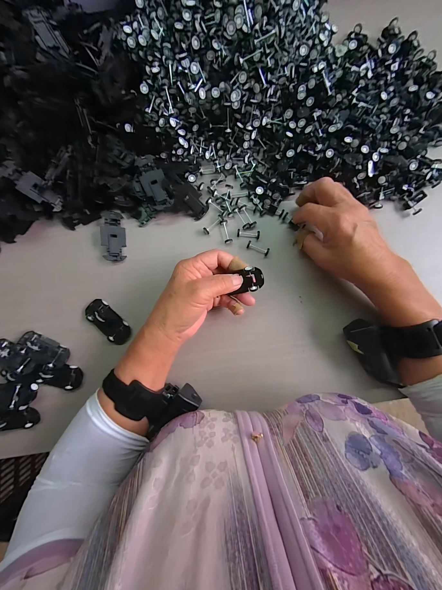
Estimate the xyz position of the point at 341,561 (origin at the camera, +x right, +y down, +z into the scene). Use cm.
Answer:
(6.6, 14.6, 12.7)

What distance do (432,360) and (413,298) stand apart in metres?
0.070

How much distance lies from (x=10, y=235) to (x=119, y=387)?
10.03 inches

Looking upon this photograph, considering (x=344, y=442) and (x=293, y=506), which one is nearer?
(x=293, y=506)

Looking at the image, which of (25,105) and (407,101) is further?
(407,101)

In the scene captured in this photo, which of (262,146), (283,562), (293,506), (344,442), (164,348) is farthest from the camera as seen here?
(262,146)

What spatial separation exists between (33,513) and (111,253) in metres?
0.273

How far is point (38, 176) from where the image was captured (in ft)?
0.894

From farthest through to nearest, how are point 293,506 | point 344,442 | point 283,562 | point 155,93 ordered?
point 155,93 > point 344,442 > point 293,506 > point 283,562

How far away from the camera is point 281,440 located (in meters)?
0.196

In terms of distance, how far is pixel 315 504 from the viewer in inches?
5.97

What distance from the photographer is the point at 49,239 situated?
31.1cm

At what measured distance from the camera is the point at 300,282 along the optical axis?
30.8 centimetres

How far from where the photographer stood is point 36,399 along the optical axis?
28.9cm

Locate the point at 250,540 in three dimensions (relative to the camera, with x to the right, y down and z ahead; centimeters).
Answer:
(1.8, 14.6, 13.8)

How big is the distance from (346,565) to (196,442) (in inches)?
4.58

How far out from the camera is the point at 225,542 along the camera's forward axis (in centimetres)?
13.9

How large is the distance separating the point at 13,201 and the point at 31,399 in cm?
24.0

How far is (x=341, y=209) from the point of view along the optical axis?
23.9 centimetres

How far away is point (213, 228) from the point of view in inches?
12.29

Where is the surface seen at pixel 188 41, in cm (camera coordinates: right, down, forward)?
(-3.5, -27.1, 24.7)

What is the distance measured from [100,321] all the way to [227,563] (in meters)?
0.256

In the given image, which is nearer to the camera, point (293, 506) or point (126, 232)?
point (293, 506)
